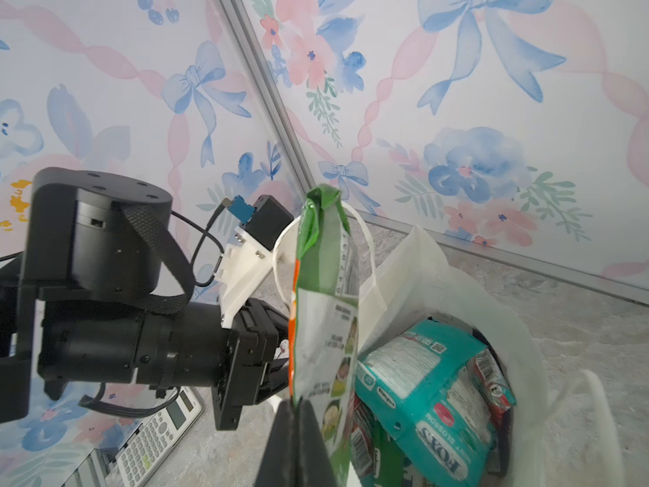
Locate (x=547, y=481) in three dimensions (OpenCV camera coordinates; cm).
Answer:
(25.5, 25.6, 36.2)

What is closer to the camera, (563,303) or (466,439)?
(466,439)

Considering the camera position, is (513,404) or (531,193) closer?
(513,404)

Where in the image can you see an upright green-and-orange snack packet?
(322,304)

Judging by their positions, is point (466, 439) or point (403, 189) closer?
point (466, 439)

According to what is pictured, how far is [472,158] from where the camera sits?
493mm

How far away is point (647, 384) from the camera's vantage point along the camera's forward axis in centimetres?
39.4

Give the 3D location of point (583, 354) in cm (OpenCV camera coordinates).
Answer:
(34.5, 14.0, 43.0)

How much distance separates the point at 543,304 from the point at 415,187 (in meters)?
0.27

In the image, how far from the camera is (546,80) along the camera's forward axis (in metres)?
0.38

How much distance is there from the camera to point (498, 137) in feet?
1.48

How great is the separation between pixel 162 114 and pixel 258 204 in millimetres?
407

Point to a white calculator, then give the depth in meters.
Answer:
(157, 437), 0.514 meters

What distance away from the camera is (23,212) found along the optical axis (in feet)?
1.24

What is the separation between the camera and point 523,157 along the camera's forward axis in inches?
17.67

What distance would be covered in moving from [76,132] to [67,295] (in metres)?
0.39

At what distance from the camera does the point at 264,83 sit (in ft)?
2.04

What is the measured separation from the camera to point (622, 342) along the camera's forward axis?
426mm

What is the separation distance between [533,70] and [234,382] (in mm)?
450
